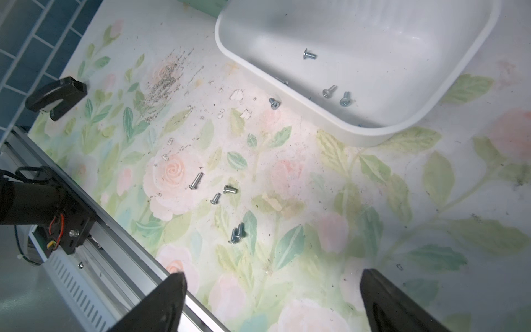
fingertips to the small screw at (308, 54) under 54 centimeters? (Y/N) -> Y.
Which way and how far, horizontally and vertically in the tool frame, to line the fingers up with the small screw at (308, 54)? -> 5.5 centimeters to the right / 10.6 centimeters up.
